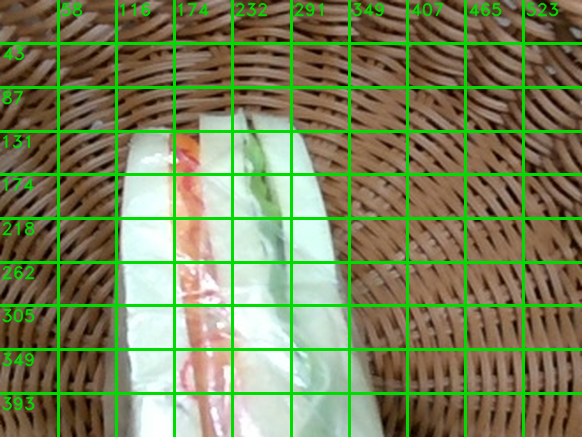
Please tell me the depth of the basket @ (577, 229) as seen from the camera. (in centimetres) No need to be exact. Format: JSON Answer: {"result_cm": 21}
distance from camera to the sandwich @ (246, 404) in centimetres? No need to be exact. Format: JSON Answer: {"result_cm": 13}
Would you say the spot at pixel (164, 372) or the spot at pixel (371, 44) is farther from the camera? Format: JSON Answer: {"result": "spot at pixel (371, 44)"}
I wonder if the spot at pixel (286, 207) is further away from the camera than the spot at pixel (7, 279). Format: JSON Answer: {"result": false}
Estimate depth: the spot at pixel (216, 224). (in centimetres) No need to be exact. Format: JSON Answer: {"result_cm": 15}
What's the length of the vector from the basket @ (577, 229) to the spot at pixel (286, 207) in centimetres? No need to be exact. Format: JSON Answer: {"result_cm": 10}
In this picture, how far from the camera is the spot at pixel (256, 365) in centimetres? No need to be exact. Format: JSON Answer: {"result_cm": 13}
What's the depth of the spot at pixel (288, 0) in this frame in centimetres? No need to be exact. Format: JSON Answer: {"result_cm": 21}
